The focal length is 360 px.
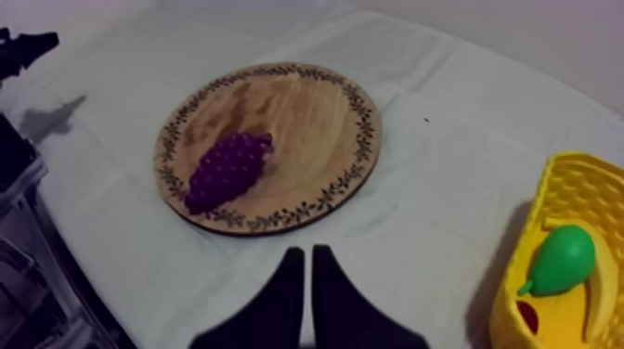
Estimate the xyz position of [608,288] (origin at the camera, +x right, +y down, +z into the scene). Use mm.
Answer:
(306, 120, 283)

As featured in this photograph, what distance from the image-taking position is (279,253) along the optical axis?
1.209 ft

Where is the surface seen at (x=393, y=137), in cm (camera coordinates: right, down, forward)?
(9.1, -5.0, 46.0)

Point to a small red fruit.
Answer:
[527,315]

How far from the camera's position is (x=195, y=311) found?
1.087 ft

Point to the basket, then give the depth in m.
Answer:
(557,172), 0.311 m

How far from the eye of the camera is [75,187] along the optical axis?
44.0 cm

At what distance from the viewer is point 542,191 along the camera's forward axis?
0.272 meters

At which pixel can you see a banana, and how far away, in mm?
(605, 287), 284 mm

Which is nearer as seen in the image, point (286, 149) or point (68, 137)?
point (286, 149)

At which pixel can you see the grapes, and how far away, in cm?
(225, 169), 38.3 cm

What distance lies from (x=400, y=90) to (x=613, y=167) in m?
0.320

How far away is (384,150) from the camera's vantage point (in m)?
0.447

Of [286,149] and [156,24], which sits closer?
[286,149]

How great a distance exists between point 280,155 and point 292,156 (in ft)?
0.048

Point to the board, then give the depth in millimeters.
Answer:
(297, 111), 496 millimeters

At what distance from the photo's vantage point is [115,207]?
41.3cm

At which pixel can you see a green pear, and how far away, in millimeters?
(560, 261), 292 millimeters

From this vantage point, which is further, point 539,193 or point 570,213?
point 570,213

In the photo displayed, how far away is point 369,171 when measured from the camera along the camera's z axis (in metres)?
0.413

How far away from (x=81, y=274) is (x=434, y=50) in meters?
0.641

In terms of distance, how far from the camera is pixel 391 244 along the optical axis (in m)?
0.369

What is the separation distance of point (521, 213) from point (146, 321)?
0.437m
